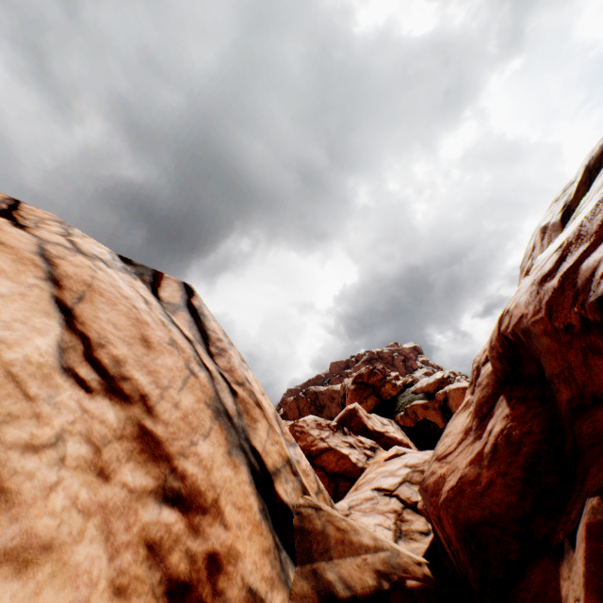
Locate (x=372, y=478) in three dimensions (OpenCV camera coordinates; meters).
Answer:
(3.84, 9.54, 16.28)

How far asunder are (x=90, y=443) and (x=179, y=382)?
290 centimetres

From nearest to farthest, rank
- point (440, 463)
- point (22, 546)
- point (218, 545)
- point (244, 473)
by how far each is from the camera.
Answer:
point (22, 546), point (218, 545), point (244, 473), point (440, 463)

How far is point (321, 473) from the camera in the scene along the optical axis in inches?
812

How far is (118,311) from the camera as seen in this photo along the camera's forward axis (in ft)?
23.2

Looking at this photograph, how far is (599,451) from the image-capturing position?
4.89 meters

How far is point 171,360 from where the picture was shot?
7.75 m

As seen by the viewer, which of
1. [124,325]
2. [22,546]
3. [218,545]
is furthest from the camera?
[124,325]

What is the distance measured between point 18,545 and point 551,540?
7628 millimetres

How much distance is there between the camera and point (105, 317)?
6.61 meters

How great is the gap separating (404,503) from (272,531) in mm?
7741

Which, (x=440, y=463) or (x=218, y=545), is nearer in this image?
(x=218, y=545)

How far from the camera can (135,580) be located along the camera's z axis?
418 cm

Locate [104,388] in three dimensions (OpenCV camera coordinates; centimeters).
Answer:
(-365, 161, 557)

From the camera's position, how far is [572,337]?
5.14 meters

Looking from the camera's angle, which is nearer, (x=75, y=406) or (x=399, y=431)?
(x=75, y=406)

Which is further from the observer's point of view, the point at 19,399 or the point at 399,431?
the point at 399,431

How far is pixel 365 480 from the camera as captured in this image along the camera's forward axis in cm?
1681

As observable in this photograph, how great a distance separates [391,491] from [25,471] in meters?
13.8

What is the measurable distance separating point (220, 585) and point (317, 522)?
12.2ft

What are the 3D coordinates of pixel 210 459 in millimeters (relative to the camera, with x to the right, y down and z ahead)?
(-2099, 3644, 6961)

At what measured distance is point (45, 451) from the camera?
155 inches

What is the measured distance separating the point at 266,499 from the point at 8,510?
19.6ft
